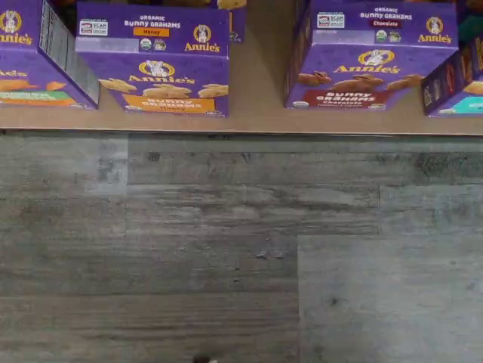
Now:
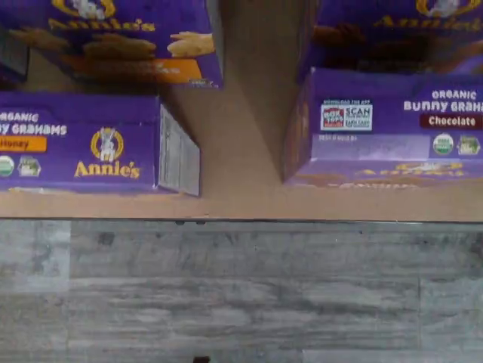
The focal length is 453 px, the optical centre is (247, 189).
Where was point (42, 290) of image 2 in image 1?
[106, 193]
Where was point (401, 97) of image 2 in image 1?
[359, 10]
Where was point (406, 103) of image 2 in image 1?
[361, 13]
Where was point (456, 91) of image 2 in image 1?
[387, 8]
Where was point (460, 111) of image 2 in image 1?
[389, 18]
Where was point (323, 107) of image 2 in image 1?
[318, 15]
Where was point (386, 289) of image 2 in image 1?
[356, 192]
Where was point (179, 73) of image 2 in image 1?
hidden
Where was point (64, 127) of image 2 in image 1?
[179, 24]
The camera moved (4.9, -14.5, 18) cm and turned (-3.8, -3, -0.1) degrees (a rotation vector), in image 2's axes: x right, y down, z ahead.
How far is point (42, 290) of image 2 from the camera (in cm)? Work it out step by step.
In image 1: (106, 193)
Lens distortion: small
Corrected for the turn = (106, 193) rotated by (3.8, 3, 0.1) degrees = (131, 163)
Disparity in y = 163 - 290 = -127 px
Pixels from centre = 163 - 189 = -26 px
Depth = (focal length * move down - pixels from centre * move ahead) / disparity = (453 * (-14.5) - (-26) * 18) / (-127) = (-6568.5 - (-468)) / (-127) = -6100.5 / (-127) = 48.0 cm
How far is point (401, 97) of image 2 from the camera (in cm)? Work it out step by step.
In image 1: (359, 10)
Lens distortion: small
Corrected for the turn = (359, 10) rotated by (3.8, 3, 0.1) degrees = (389, -28)
Disparity in y = -28 - 97 = -125 px
Pixels from centre = -28 - 189 = -217 px
Depth = (focal length * move down - pixels from centre * move ahead) / disparity = (453 * (-14.5) - (-217) * 18) / (-125) = (-6568.5 - (-3906)) / (-125) = -2662.5 / (-125) = 21.3 cm
